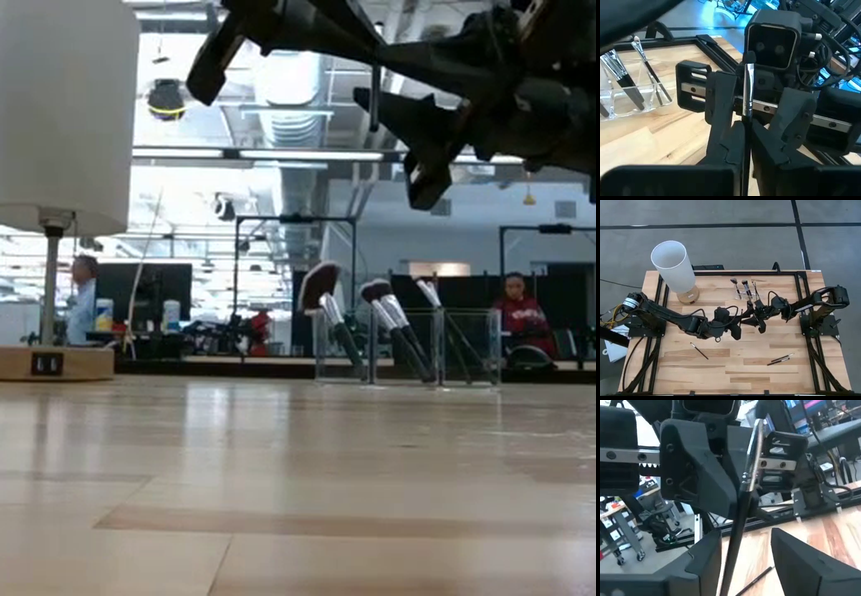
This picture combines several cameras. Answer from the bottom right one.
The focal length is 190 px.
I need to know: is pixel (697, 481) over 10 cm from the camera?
yes
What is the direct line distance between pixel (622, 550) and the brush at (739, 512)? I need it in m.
Somewhere around 4.262 m.
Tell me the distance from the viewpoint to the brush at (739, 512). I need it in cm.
The camera is 9.8 cm from the brush at (739, 512).
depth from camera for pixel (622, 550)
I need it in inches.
Depth: 144.0 in.
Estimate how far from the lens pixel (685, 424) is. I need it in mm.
That's 133 mm.
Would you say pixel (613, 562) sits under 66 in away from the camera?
no
